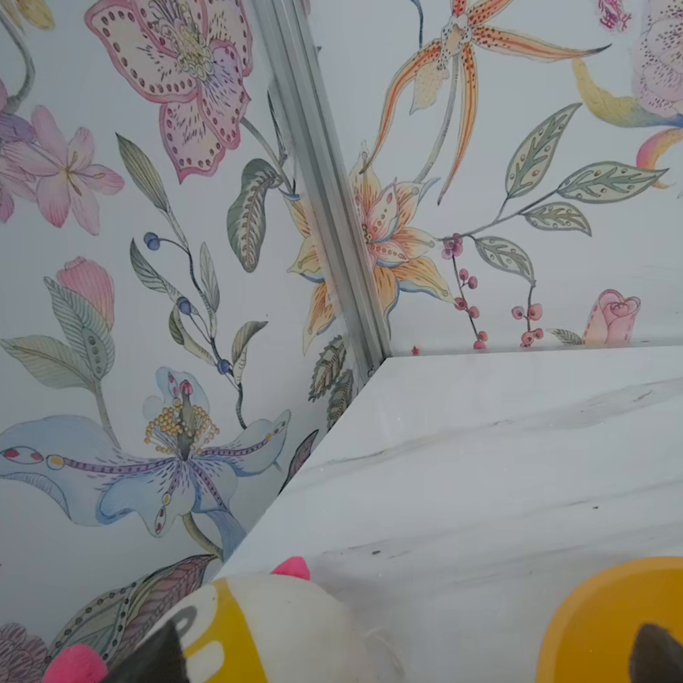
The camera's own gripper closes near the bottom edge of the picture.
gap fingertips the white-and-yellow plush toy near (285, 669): 86 mm.
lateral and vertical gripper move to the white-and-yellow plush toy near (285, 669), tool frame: Left: 42 mm, down: 63 mm.
